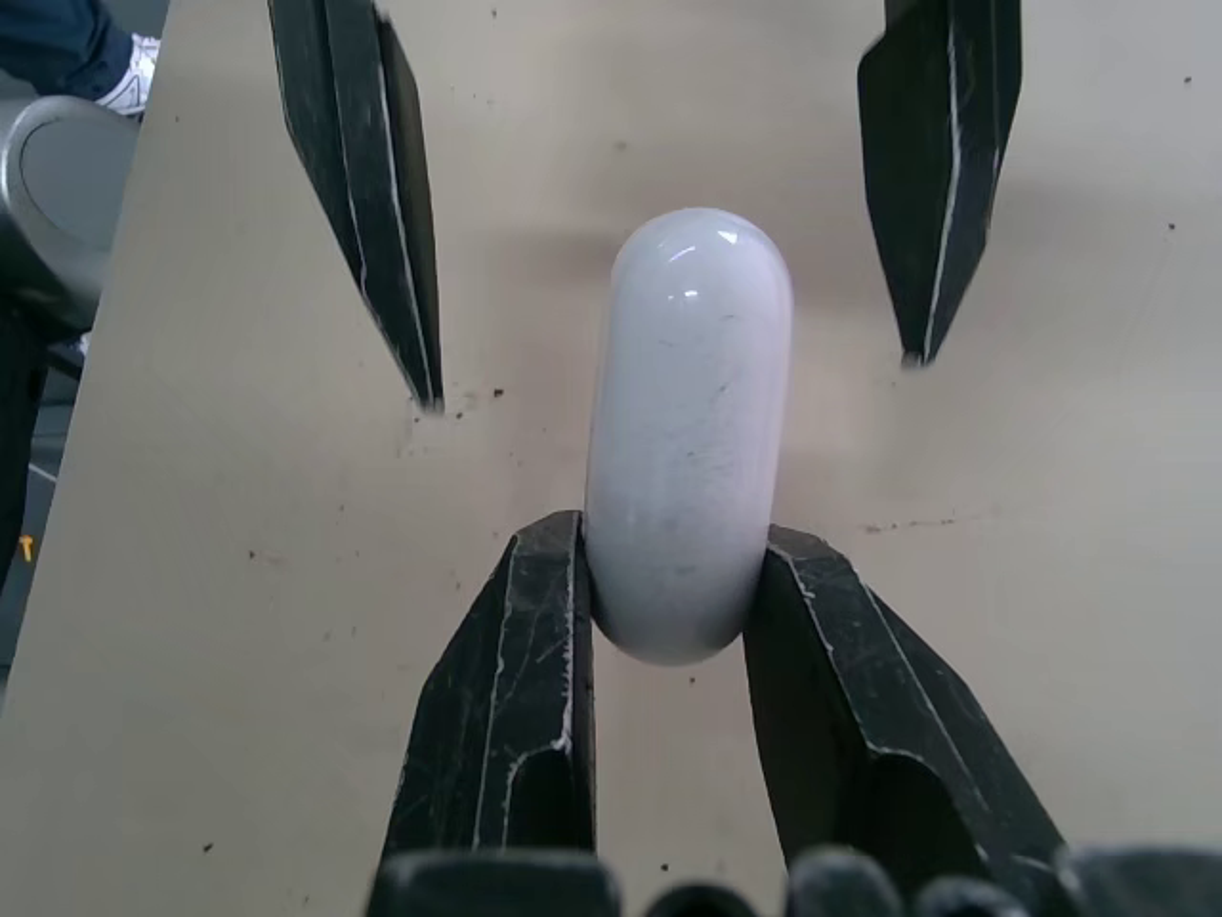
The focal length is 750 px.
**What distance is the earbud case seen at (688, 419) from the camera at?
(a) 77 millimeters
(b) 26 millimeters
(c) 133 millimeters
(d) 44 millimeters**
(a) 77 millimeters

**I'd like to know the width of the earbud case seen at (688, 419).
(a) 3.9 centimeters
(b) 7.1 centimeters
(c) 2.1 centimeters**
(c) 2.1 centimeters

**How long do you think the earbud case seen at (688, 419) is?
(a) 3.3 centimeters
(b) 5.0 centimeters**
(b) 5.0 centimeters

